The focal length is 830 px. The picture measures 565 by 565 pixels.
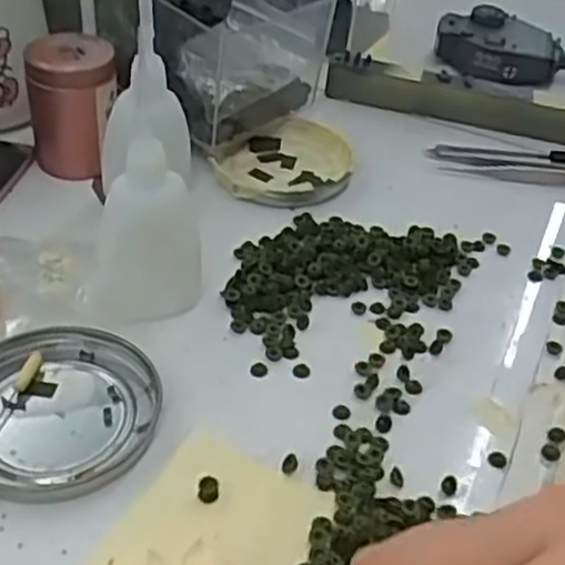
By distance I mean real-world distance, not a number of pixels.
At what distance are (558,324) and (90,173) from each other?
254 mm

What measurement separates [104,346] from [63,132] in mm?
140

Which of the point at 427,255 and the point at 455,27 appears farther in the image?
the point at 455,27

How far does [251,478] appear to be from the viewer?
309 millimetres

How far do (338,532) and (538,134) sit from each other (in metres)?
0.316

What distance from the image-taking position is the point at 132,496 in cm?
29.8

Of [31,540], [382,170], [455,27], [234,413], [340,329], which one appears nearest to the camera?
[31,540]

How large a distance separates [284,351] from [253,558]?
0.321 feet

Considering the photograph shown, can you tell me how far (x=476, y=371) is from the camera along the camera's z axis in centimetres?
36.0

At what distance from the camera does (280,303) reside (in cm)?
37.7

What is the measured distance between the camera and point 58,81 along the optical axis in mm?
413

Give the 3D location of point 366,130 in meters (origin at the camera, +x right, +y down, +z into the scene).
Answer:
(0.051, -0.093, 0.502)

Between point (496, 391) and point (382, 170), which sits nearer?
point (496, 391)

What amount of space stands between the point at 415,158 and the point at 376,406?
0.656ft

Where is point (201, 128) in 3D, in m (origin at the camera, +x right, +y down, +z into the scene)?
(-0.044, -0.084, 0.452)

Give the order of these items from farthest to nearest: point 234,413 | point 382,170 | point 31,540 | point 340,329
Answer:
point 382,170, point 340,329, point 234,413, point 31,540

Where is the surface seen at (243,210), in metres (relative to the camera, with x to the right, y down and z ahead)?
(-0.020, -0.038, 0.437)

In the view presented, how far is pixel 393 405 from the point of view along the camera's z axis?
339 mm

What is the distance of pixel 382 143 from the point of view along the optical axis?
492mm

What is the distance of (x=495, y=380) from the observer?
356 millimetres

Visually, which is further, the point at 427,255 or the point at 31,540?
the point at 427,255

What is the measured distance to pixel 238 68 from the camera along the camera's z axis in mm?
478

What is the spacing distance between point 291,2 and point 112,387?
25.1 cm
